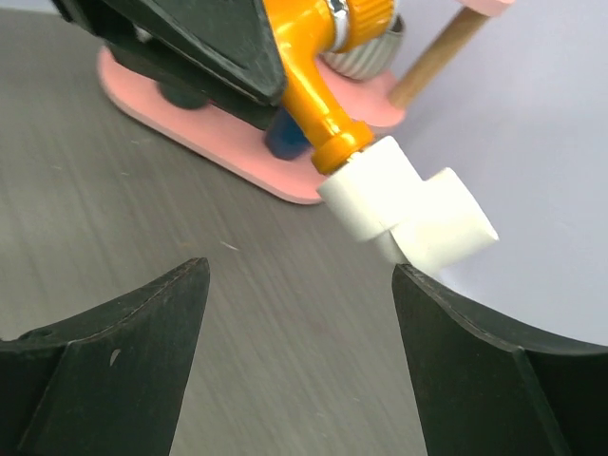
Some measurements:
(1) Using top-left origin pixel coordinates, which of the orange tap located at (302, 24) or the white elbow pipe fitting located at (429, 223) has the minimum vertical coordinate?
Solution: The orange tap
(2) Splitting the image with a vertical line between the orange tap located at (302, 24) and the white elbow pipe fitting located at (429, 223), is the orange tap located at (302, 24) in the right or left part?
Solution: Left
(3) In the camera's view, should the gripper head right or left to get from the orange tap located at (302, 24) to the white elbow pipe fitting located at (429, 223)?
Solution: Right
